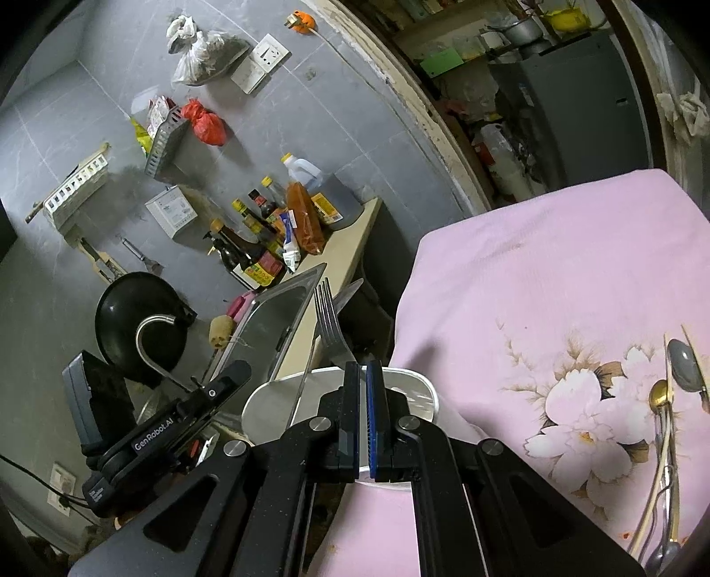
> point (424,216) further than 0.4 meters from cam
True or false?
True.
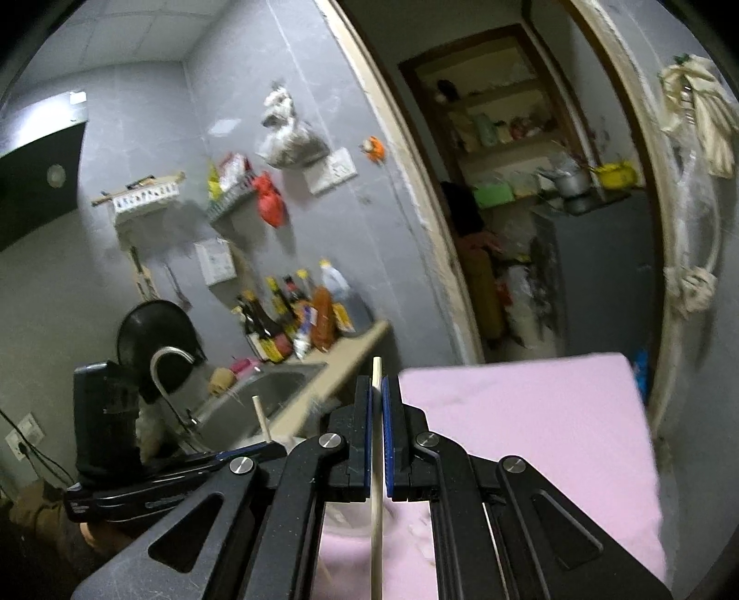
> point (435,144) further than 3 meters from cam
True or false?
False.
